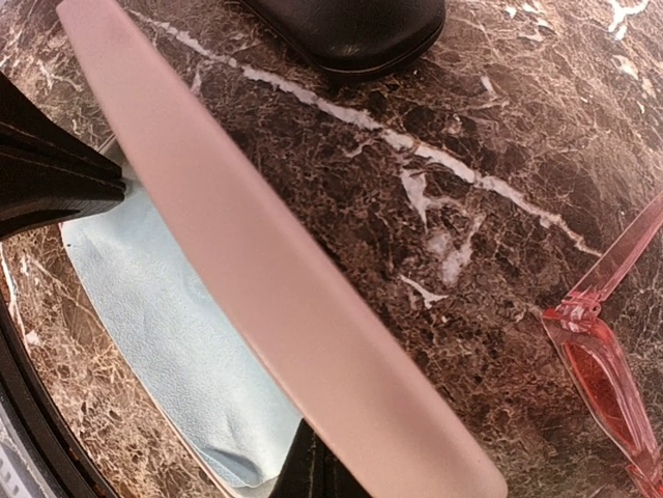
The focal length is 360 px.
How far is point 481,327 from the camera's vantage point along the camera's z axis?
115 millimetres

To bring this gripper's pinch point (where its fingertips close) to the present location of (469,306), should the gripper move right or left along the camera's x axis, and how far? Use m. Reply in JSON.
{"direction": "right", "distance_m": 0.051}

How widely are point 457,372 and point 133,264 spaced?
0.429 feet

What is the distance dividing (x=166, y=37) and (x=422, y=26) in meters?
0.132

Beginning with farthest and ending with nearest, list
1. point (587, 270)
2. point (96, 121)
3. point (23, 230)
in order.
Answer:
point (96, 121) > point (587, 270) > point (23, 230)

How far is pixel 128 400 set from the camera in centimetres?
13.5

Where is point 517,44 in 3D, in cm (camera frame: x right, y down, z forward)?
(8.5, -9.0, 12.1)

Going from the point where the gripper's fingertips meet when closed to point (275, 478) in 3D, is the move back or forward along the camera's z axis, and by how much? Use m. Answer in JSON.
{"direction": "forward", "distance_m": 0.022}

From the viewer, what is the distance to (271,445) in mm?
117

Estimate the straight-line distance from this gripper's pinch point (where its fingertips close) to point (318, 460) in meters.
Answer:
0.023

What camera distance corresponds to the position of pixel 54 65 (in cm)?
17.1

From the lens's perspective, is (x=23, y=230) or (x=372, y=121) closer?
(x=23, y=230)

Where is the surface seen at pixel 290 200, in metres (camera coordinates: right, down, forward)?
(-0.012, -0.018, 0.131)

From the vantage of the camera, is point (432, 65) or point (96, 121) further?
point (96, 121)

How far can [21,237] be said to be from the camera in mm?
158

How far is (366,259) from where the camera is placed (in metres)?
0.124

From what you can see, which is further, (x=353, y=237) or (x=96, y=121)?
(x=96, y=121)

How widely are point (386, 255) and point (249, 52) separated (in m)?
0.108

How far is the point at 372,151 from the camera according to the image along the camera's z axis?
0.127 meters

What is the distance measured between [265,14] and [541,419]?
0.615 feet

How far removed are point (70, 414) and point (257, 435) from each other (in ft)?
0.367

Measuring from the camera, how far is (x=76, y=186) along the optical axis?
0.079 m

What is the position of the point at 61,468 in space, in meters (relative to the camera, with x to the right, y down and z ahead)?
(-0.150, 0.126, 0.139)

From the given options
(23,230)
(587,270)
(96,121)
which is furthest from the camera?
(96,121)

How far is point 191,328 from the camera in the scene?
0.414ft

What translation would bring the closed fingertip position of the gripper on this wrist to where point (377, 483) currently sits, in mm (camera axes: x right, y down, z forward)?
(7, -20, -52)

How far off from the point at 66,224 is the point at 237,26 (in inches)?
4.74
